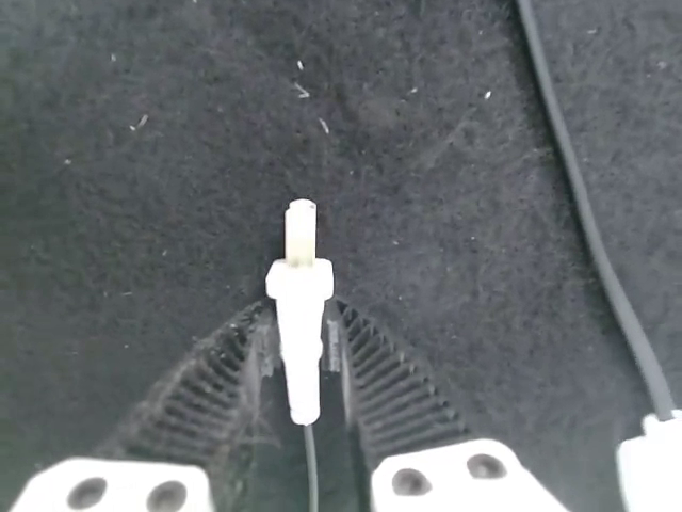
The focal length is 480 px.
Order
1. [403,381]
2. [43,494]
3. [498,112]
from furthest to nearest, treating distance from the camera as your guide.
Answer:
[498,112]
[403,381]
[43,494]

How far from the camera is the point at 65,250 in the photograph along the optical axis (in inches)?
4.61

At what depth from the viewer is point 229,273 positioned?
12.2cm

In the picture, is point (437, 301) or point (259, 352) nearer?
point (259, 352)

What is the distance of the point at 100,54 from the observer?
0.353ft

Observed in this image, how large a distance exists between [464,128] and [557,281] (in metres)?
0.048

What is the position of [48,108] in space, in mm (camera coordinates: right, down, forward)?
(-65, -32, 109)

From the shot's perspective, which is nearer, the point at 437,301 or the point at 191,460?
the point at 191,460

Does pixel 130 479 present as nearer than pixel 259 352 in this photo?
Yes

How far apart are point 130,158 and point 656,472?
0.162 metres

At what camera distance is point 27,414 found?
12.6 cm

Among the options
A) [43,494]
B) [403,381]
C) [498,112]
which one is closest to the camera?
[43,494]

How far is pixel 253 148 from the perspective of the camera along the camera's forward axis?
0.378 feet

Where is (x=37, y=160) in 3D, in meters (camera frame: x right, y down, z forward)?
(-0.068, -0.020, 0.112)

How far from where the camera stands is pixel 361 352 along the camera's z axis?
0.343 feet

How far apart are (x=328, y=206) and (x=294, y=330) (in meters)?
0.031

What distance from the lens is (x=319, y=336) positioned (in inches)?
4.58

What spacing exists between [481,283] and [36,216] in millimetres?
111

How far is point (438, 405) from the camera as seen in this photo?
0.292ft

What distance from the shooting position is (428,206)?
12.2 centimetres

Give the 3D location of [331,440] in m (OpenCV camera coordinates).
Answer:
(-0.001, 0.053, 0.135)

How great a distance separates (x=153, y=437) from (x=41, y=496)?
0.058 ft

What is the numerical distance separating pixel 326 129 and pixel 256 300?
46 millimetres
